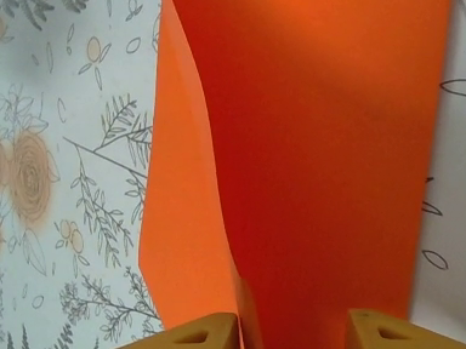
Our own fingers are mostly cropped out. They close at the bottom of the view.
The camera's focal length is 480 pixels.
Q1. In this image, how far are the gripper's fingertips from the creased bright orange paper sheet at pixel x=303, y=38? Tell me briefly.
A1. I estimate 6.7 cm.

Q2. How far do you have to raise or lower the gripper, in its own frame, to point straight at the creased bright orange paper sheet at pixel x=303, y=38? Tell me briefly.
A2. The gripper should go 4.8 cm up.

